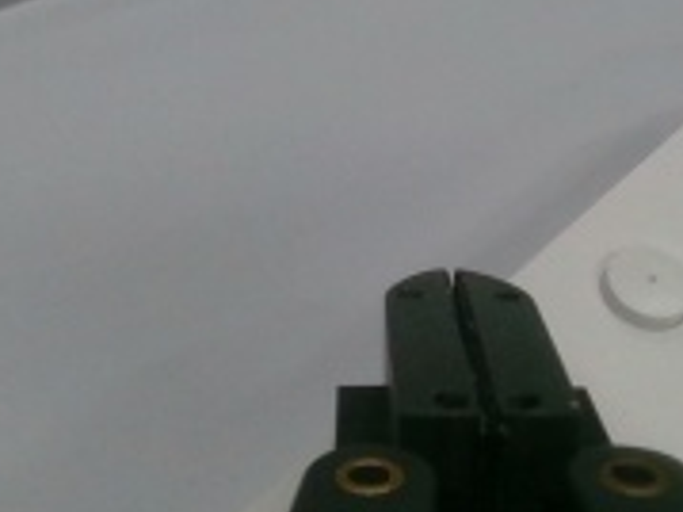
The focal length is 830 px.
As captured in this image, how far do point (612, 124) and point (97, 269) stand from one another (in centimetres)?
12.2

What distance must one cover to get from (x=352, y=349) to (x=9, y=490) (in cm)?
6.4

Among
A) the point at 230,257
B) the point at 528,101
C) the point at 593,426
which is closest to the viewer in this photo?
the point at 593,426

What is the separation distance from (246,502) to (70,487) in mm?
29

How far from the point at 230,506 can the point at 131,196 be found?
7.4cm

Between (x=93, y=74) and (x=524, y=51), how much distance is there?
0.108 metres

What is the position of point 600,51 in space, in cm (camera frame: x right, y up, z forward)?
(6.7, 5.3, 21.5)

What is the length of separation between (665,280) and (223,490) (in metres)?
0.079

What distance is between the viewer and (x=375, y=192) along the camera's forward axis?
0.594 ft

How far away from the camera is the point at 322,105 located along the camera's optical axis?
0.199 m

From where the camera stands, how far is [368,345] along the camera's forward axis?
15.6 centimetres

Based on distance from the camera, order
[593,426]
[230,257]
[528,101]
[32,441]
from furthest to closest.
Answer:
[528,101] → [230,257] → [32,441] → [593,426]

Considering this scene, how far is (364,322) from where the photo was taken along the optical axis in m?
0.159

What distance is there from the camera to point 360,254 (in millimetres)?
170

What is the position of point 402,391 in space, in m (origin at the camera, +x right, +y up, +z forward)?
(0.006, -0.013, 0.081)

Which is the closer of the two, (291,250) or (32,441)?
(32,441)

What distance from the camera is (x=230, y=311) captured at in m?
0.160

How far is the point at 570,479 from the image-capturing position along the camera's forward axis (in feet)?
0.230

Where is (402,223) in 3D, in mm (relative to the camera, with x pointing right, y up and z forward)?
(13, 7, 175)

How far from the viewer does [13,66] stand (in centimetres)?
20.5

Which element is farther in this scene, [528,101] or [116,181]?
[528,101]

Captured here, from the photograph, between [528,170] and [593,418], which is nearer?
[593,418]

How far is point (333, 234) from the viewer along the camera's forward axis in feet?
0.567
